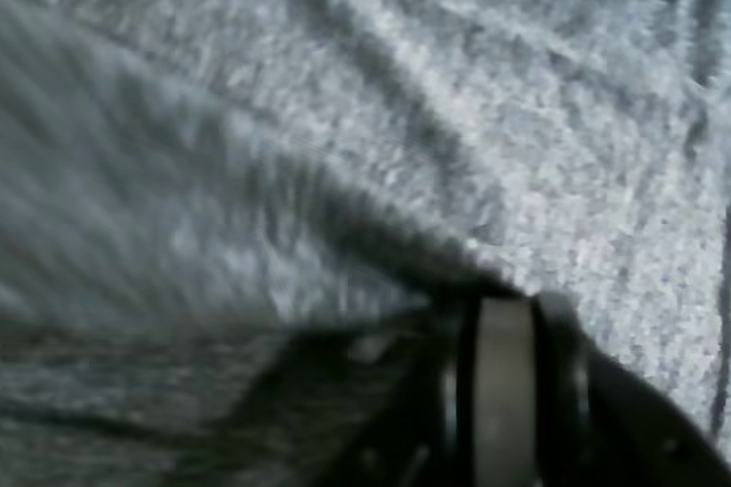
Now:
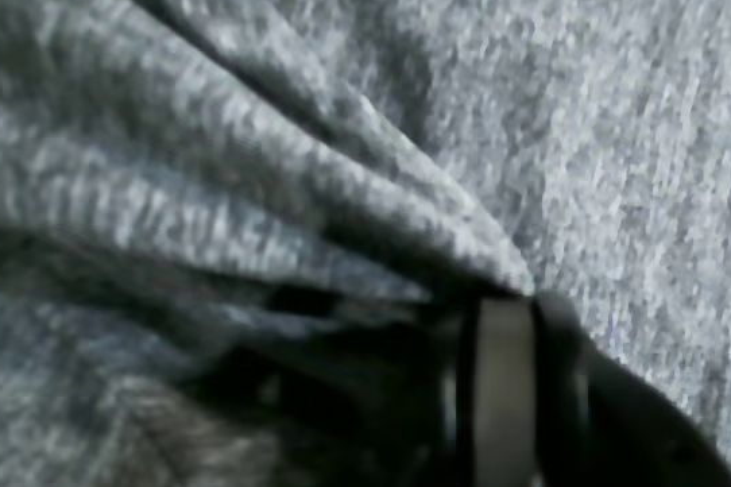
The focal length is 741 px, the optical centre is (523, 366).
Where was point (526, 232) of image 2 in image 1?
out of view
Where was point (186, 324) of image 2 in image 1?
out of view
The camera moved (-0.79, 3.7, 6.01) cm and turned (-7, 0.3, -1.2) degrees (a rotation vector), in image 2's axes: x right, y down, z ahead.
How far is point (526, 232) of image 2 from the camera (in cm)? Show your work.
Match in image 1: out of view, so can't triangulate
Depth ≈ 14.8 cm
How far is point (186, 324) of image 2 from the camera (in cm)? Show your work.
Match in image 1: out of view, so can't triangulate
Depth ≈ 11.3 cm
